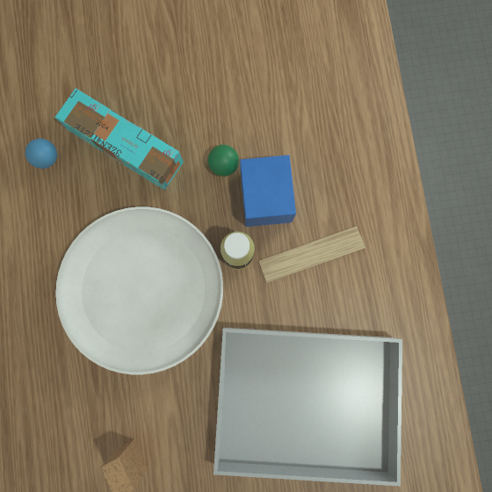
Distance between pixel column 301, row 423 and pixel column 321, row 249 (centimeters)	23.1
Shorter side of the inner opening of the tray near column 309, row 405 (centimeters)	16.6
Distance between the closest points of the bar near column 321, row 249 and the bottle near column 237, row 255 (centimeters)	0.8
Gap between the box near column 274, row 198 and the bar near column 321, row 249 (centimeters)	3.5
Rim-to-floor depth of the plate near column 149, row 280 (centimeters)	2.3
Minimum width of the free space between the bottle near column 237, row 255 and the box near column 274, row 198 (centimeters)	1.8
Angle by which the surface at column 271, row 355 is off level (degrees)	0
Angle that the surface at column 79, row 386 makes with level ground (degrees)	0
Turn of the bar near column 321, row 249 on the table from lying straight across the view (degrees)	20
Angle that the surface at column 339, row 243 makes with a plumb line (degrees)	90
